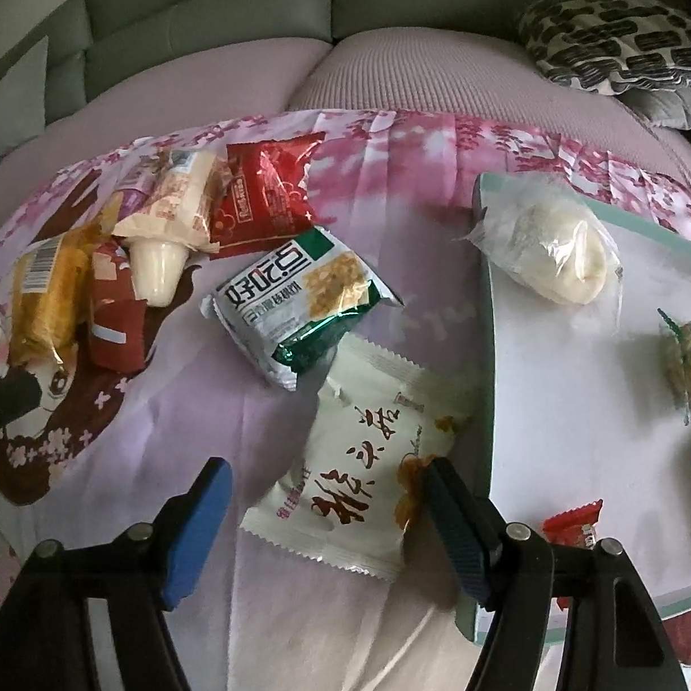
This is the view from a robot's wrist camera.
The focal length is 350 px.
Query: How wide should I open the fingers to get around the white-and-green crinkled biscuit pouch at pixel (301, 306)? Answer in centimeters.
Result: ~6.7 cm
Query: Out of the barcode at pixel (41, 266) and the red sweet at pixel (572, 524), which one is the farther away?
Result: The barcode
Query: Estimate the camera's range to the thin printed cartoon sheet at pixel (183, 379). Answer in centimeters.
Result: ~16.8 cm
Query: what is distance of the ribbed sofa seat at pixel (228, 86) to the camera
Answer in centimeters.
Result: ~38.2 cm
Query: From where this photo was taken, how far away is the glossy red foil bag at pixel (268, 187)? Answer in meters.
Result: ~0.172 m
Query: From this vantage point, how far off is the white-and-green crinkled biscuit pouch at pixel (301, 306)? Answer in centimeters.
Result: ~14.5 cm
